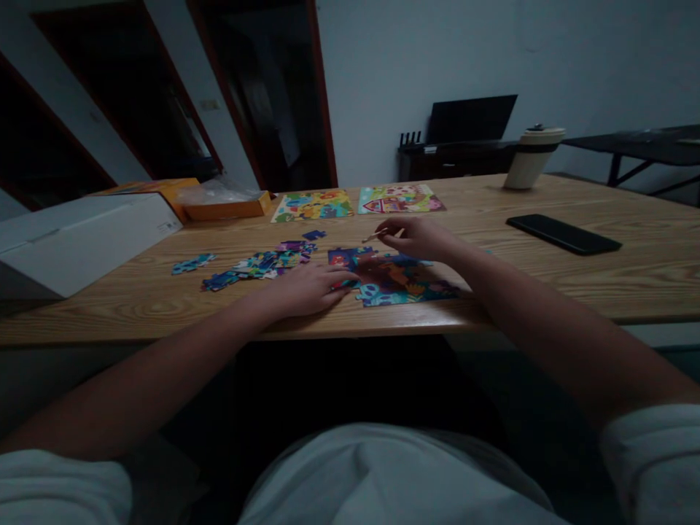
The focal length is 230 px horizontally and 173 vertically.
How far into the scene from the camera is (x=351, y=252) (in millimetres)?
457

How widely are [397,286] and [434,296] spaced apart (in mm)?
54

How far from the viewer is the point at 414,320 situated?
31.0 centimetres

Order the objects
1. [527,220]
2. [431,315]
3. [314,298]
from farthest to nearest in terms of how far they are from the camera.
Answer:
[527,220] > [431,315] > [314,298]

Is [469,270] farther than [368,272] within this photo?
No

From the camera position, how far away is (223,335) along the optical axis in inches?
9.86

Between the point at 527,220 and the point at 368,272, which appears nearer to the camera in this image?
the point at 368,272

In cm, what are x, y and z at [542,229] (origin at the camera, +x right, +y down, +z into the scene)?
(38.3, -8.7, 48.5)

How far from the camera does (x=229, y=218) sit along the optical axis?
0.661 metres

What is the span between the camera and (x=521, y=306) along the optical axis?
26.1 cm

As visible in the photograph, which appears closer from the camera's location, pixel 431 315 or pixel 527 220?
pixel 431 315

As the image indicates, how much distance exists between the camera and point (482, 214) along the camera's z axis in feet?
1.884

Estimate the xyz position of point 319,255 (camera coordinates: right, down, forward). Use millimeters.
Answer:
(-61, -18, 455)

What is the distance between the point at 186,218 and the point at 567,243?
2.941 feet

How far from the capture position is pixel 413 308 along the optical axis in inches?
12.87

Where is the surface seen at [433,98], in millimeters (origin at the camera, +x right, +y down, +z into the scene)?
(728, -1909, 2031)

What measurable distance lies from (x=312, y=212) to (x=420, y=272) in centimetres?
41.3

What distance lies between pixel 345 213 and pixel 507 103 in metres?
2.577

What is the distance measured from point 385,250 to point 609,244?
376 millimetres

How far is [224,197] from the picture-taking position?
0.575 metres

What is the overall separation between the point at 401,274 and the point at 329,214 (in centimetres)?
35.3

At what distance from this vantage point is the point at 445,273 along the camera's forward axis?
384 millimetres

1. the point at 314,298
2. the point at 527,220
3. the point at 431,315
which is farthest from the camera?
the point at 527,220
